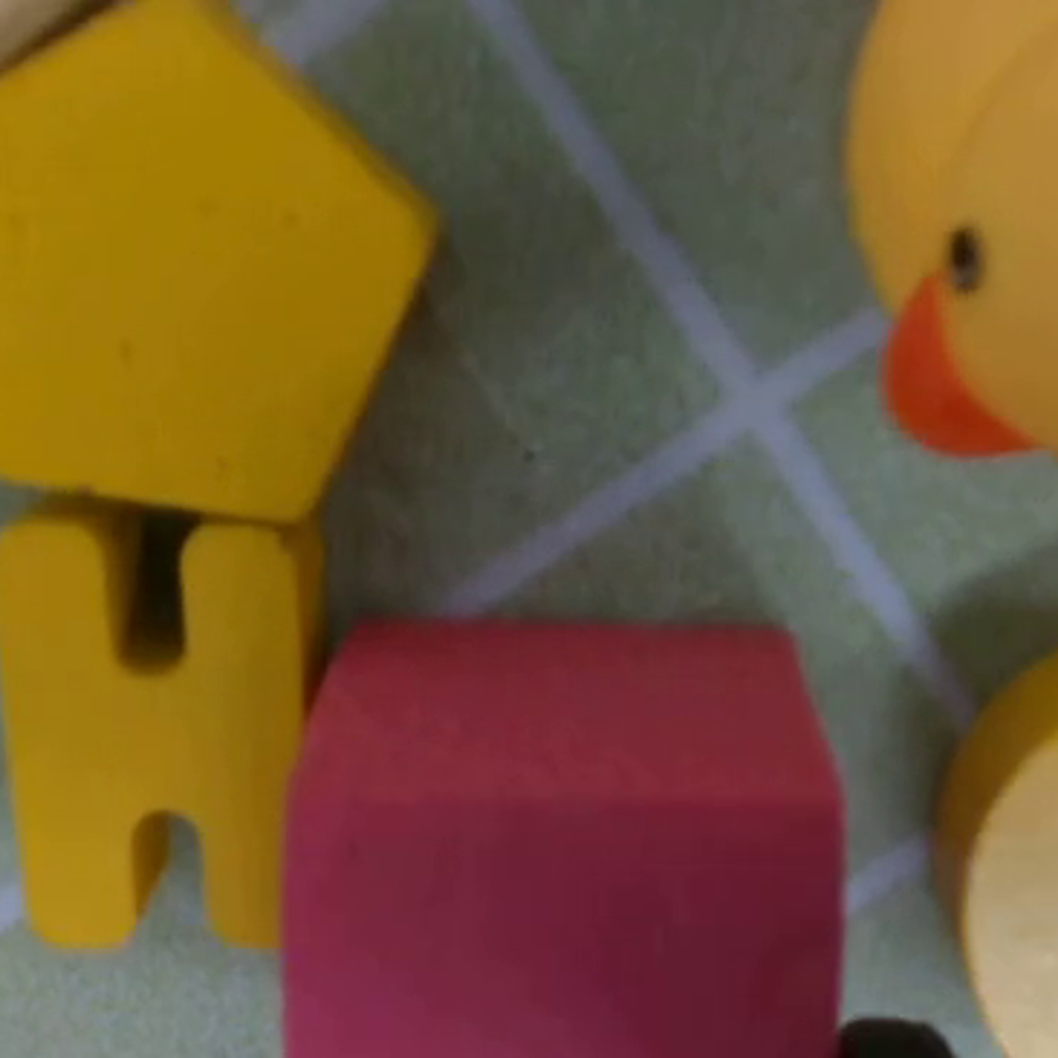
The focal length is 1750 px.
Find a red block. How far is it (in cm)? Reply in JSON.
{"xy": [565, 839], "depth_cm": 10.0}
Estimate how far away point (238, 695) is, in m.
0.124
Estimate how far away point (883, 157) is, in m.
0.109
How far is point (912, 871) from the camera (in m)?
0.143
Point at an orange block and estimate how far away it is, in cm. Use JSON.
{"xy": [140, 721], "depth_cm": 12.4}
